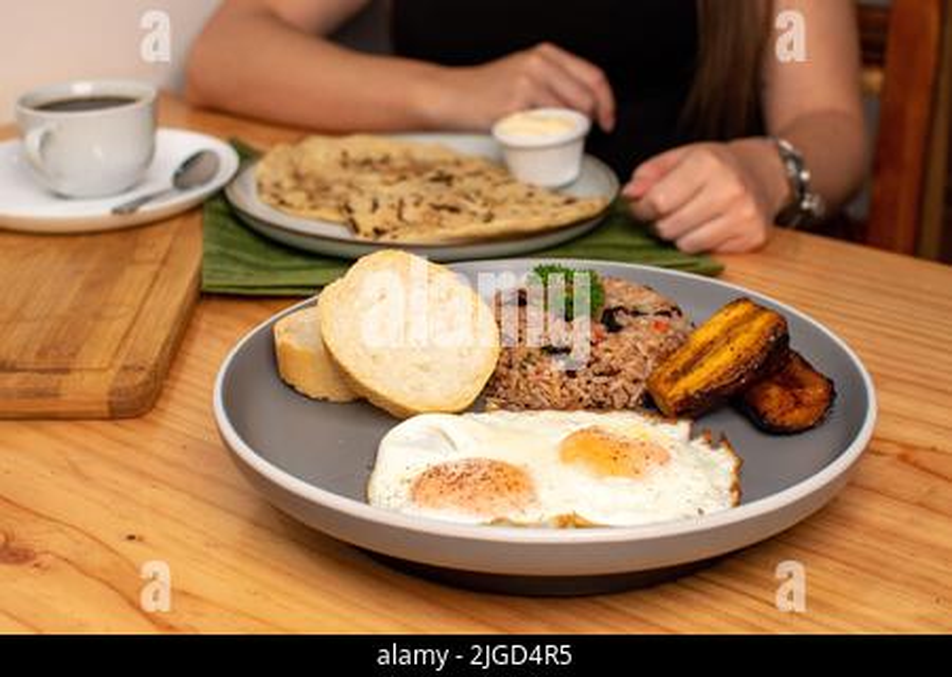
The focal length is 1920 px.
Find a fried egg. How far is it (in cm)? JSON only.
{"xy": [551, 470], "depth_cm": 77.7}
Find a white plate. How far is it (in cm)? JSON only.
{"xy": [538, 559], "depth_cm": 72.6}
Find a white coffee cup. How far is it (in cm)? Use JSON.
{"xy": [89, 136], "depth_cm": 110.8}
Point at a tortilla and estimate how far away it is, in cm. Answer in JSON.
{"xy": [409, 191], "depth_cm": 111.0}
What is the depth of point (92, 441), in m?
0.872
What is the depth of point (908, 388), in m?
0.915
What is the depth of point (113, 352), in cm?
92.3
